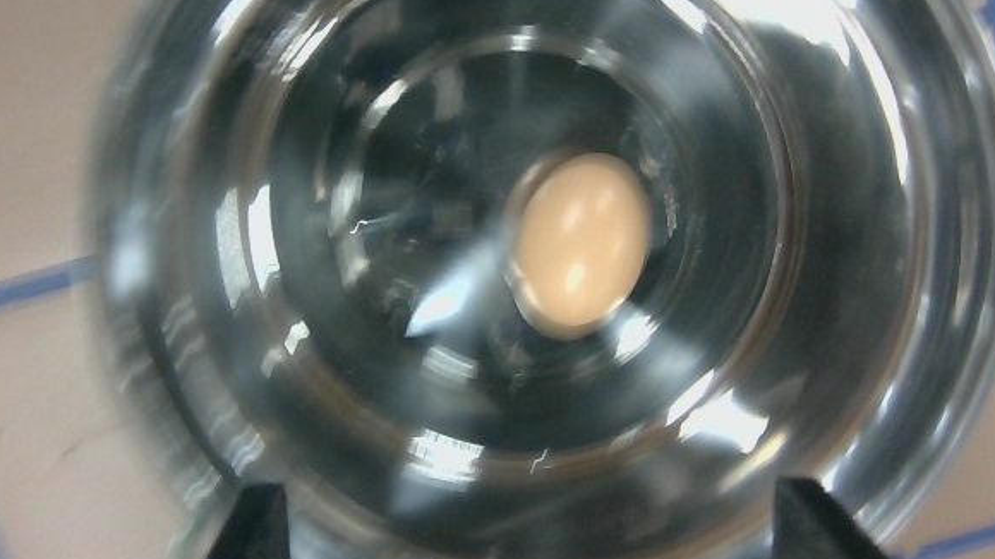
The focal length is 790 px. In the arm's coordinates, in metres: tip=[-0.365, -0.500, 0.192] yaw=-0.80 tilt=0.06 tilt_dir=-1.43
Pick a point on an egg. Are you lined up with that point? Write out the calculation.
Egg: pixel (563, 256)
Going straight down, the gripper lands at: (474, 305)
Gap right in the image ≈ 0.031 m
Gap up in the image ≈ 0.024 m
Image right, in the arm's axes = (cos(yaw), sin(yaw)) = (cos(-0.80), sin(-0.80)) = (0.697, -0.717)
Image up, in the arm's axes = (-sin(yaw), cos(yaw)) = (0.717, 0.697)
Move = gap right * image right + gap up * image up = 0.031 * (0.697, -0.717) + 0.024 * (0.717, 0.697) = (0.039, -0.005) m
New position = tip + move = (-0.365, -0.500) + (0.039, -0.005) = (-0.326, -0.505) m
Distance to move = sqrt(0.039^2 + (-0.005)^2) = 0.039 m
Lined up (within 0.02 m)? 0.039 >= 0.02, so no
